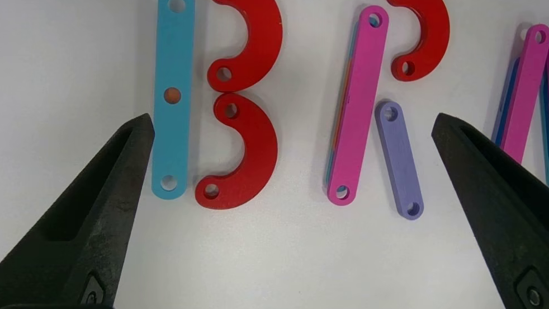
Could you work out the distance between the spot at pixel (344, 167) and the red arcs located at (264, 31)? I need it in inches. A rough figure will do. Reply in plain English.
Straight-line distance, the spot at pixel (344, 167) to the red arcs located at (264, 31): 4 in.

Need the farther of the spot at pixel (379, 101) and the spot at pixel (110, 9) from the camera. Reply in plain English.
Of the spot at pixel (379, 101) and the spot at pixel (110, 9), the more remote from the camera is the spot at pixel (379, 101).

The red arcs located at (264, 31) and the spot at pixel (459, 27): which is further from the camera? Reply in plain English.
Checking the red arcs located at (264, 31) against the spot at pixel (459, 27), the farther from the camera turns out to be the spot at pixel (459, 27).

Is the spot at pixel (214, 157) more distant from the camera than 5 in? Yes or no?
Yes

Distance, the spot at pixel (535, 85) to the spot at pixel (379, 101)? I need it in inches. A rough figure will do. Reply in plain English.
The actual distance between the spot at pixel (535, 85) and the spot at pixel (379, 101) is close to 5 in.

Find the distance between the spot at pixel (535, 85) and the camera. I need it in inches. A rough figure will do. Reply in plain English.
The spot at pixel (535, 85) lies at roughly 11 in from the camera.

Depth reading at the spot at pixel (344, 167)? I need it in inches. A rough figure will do. Reply in plain English.
From where the picture was taken, the spot at pixel (344, 167) is about 9 in away.

